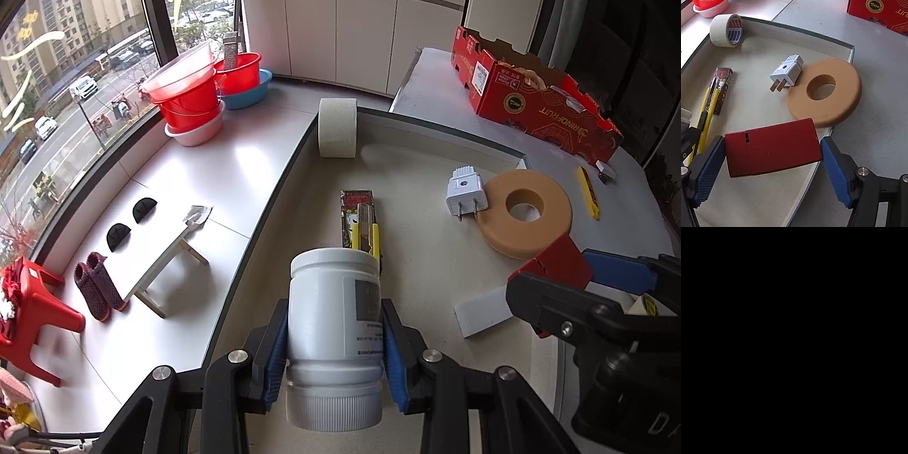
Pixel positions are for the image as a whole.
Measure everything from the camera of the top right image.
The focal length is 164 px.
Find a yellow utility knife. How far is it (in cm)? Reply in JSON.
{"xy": [709, 105], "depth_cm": 18.9}
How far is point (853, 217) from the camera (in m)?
0.047
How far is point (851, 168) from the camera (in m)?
0.076
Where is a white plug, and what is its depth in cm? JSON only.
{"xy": [787, 72], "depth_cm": 17.8}
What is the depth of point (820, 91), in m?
0.181
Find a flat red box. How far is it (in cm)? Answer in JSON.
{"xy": [773, 146], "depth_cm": 10.9}
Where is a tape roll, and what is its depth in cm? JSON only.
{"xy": [726, 30], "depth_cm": 20.5}
